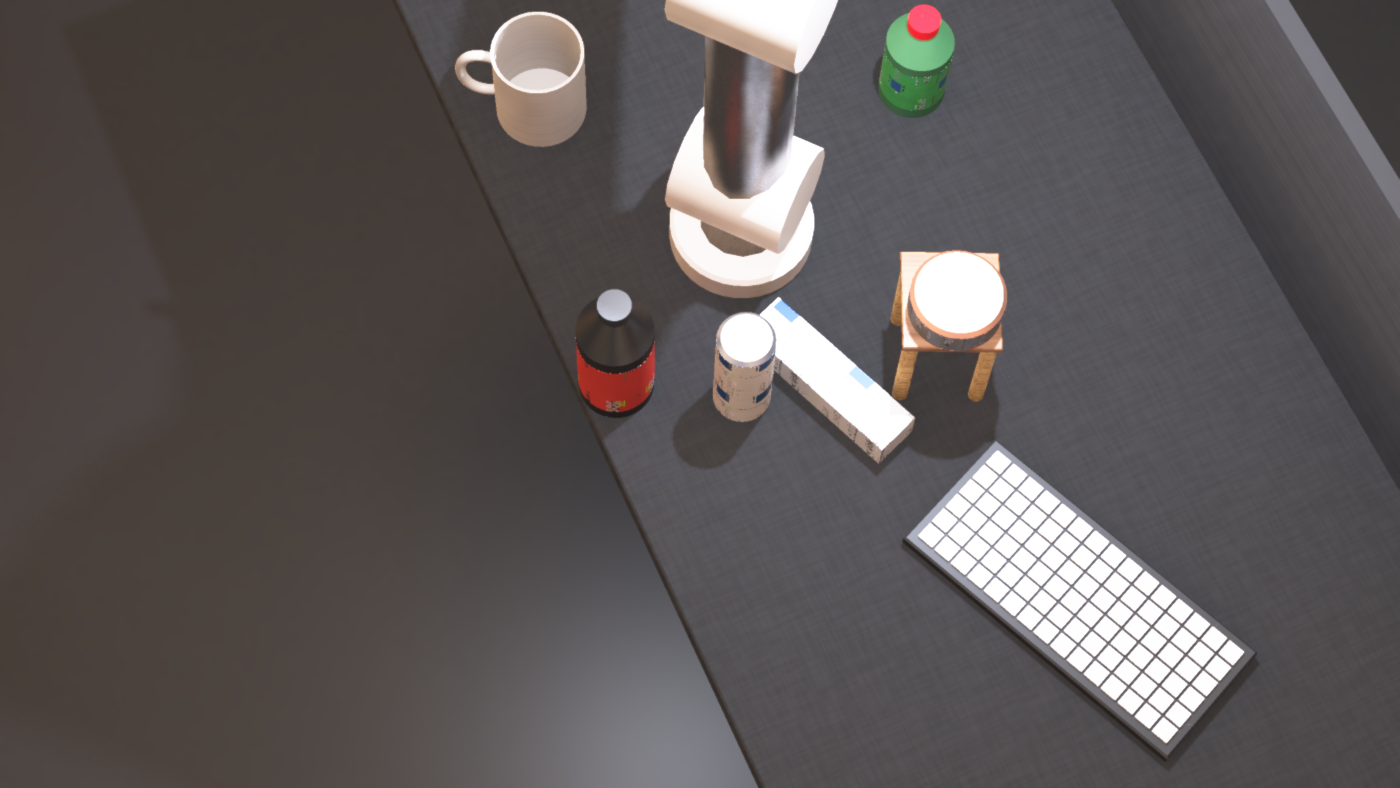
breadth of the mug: 0.10 meters
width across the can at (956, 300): 0.08 meters
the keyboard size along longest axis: 0.30 meters
